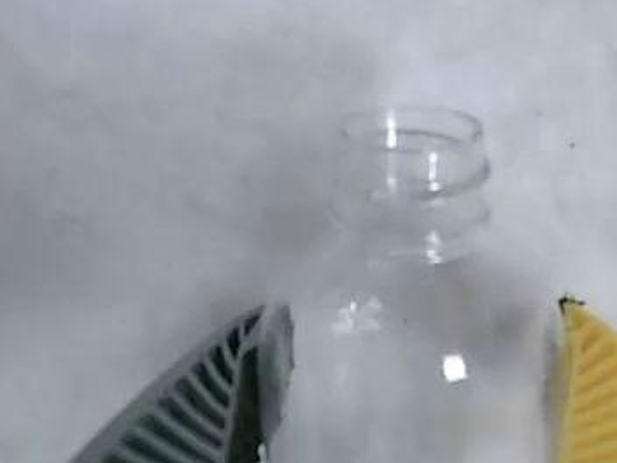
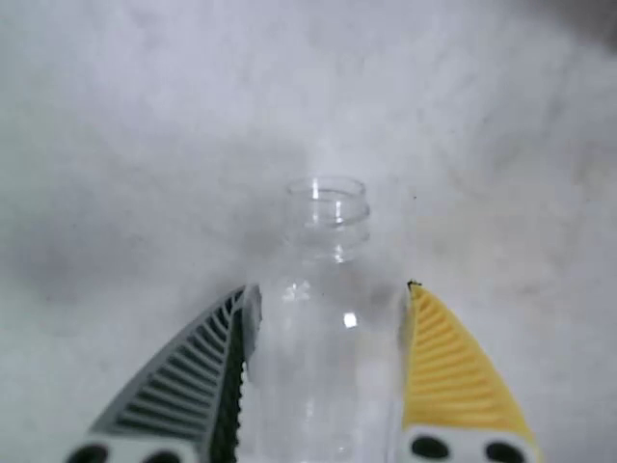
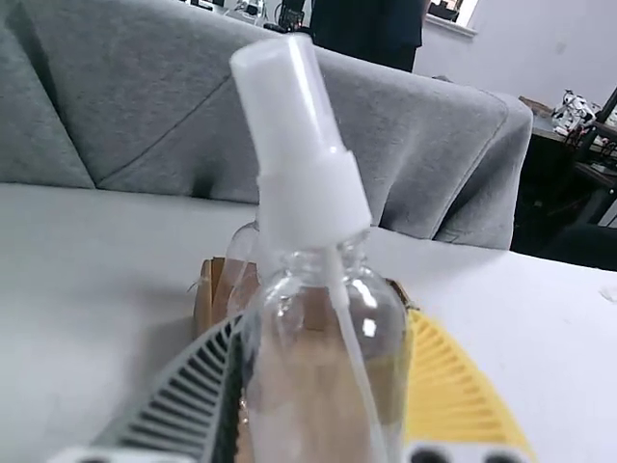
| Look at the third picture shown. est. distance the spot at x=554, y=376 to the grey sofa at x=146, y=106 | 0.434 metres. |
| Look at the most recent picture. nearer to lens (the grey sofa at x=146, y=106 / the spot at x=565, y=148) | The grey sofa at x=146, y=106. |
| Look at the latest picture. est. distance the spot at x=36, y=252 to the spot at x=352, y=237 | 0.337 metres. |
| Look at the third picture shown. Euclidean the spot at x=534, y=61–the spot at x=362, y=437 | 2.902 metres. |
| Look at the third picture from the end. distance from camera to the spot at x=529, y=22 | 0.111 metres. |
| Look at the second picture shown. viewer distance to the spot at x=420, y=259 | 0.127 metres. |
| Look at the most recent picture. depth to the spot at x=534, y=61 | 2.498 metres. |
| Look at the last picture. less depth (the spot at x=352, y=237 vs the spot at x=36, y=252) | The spot at x=352, y=237. |
